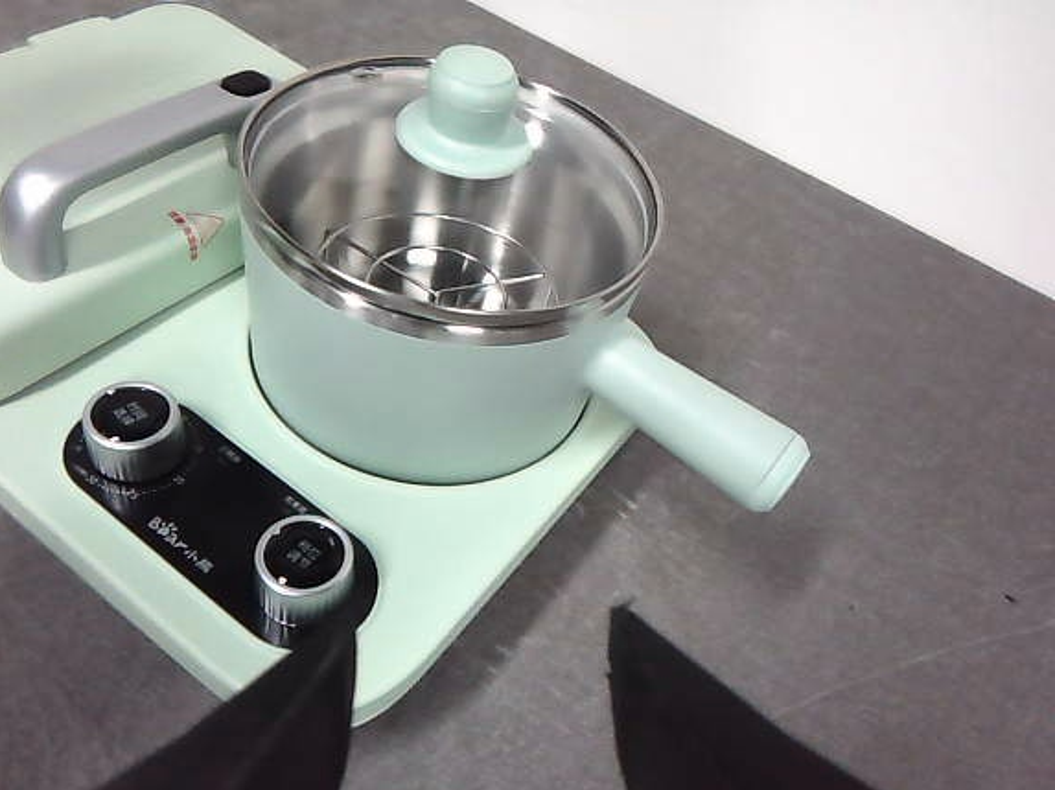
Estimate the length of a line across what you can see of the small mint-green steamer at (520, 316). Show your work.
Real span ~ 15.8 cm
Endpoints: (508, 472), (540, 85)
Span in the image = sqrt((540 - 508)**2 + (472 - 85)**2) = 388 px
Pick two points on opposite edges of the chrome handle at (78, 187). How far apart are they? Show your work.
Real span ~ 10.7 cm
Endpoints: (0, 251), (204, 85)
Span in the image = sqrt((204 - 0)**2 + (251 - 85)**2) = 263 px
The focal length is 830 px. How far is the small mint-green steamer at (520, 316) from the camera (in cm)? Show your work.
Depth = focal length * real span / span in the image = 830 * 15.8 / 388 = 33.8 cm
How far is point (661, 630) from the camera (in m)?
0.373
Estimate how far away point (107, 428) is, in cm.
29.6
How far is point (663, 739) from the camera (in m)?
0.094
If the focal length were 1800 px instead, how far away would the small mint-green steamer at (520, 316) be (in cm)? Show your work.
Depth = focal length * real span / span in the image = 1800 * 15.8 / 388 = 73.3 cm
